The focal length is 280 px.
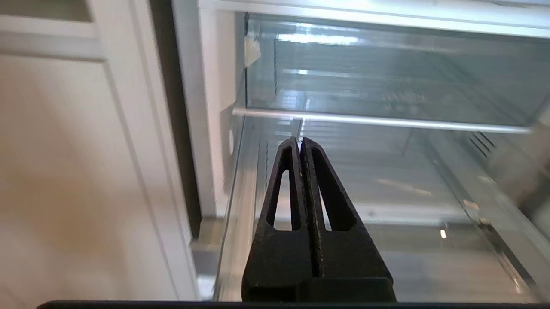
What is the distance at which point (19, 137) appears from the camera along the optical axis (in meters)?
0.44

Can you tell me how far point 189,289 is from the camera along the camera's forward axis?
80.2cm

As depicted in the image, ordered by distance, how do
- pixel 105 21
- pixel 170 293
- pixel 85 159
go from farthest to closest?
pixel 170 293
pixel 85 159
pixel 105 21

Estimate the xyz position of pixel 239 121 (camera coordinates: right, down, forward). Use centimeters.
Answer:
(-5.8, -5.5, 44.6)

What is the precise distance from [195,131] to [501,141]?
1.765 ft

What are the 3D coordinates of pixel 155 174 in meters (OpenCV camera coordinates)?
(-0.218, 0.033, 0.505)

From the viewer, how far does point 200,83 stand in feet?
1.23

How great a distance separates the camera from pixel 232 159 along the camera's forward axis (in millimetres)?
476

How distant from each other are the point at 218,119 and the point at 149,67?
11.5 cm

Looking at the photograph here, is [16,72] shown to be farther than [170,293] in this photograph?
No

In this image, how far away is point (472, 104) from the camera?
45.4 cm

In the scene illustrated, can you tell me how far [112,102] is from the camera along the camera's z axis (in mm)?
410

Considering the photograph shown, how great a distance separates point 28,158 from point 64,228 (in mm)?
207

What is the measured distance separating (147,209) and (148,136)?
191 mm

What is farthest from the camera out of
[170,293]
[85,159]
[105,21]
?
[170,293]

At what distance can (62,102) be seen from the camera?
407 mm

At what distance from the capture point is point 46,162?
480 millimetres

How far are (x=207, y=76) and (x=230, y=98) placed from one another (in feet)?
0.16

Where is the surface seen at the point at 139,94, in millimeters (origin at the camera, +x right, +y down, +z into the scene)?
(-199, -90, 402)

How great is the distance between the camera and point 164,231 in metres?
0.62

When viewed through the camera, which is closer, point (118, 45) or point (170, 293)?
point (118, 45)

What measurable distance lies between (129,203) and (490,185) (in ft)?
2.39
